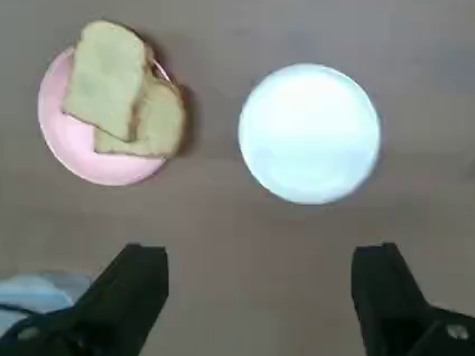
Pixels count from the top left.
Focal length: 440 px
1. Which of the image's two halves, right or left, should you print if you want the separate white plate at pixel (310,133) in the print?
A: right B: left
A
2. Which way should the separate white plate at pixel (310,133) slide to reach the farther side edge of the photo, right or left?
A: right B: left
B
